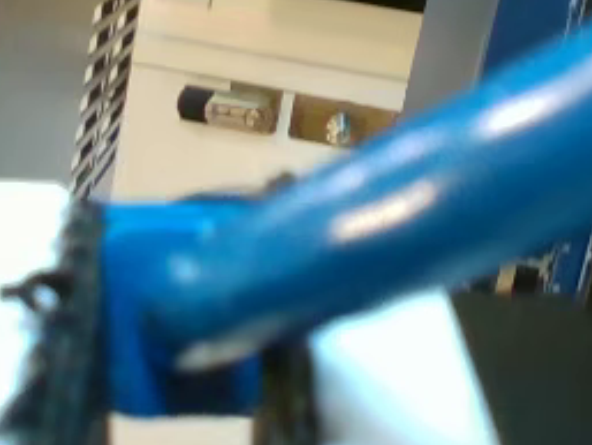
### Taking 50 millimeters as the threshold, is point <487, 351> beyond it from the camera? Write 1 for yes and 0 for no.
1

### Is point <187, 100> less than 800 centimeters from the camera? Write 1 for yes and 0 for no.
1

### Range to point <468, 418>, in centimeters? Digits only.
7.9

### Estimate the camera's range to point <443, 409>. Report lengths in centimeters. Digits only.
8.0

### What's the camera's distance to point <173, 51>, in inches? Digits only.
124.3

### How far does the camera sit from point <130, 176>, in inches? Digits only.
127.3

